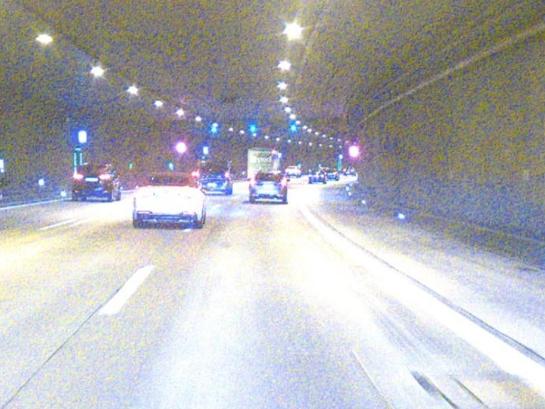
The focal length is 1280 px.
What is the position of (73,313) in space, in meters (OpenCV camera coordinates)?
(-2.08, 1.09, 13.43)

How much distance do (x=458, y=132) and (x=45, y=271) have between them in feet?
61.1

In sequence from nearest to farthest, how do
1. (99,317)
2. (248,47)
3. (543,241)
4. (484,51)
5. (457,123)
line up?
(99,317), (543,241), (484,51), (457,123), (248,47)

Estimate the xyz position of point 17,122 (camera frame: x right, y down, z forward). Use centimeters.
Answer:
(-1105, -338, 5562)

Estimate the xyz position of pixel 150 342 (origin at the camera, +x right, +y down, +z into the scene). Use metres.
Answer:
(-1.07, 1.16, 11.36)

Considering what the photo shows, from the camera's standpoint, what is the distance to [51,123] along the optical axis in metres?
63.6

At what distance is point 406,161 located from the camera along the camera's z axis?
48.9 meters

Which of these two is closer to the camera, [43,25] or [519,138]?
[519,138]

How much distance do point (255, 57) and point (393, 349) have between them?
3273 centimetres

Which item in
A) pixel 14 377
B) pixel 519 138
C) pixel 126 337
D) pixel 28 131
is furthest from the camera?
pixel 28 131

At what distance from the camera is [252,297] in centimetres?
1536

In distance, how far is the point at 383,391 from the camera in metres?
8.97

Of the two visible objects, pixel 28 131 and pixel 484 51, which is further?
pixel 28 131

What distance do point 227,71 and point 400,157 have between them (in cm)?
759

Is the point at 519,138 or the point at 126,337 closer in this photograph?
the point at 126,337

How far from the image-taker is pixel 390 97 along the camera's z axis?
53165mm

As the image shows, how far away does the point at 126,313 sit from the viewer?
1372 centimetres

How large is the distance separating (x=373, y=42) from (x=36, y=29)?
35.3 feet

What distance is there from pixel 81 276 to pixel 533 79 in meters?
11.7

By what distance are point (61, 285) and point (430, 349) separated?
705cm

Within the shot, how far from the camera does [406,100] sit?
47814 millimetres

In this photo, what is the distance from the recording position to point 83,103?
68.2m

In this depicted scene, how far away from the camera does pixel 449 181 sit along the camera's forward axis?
37.4 meters
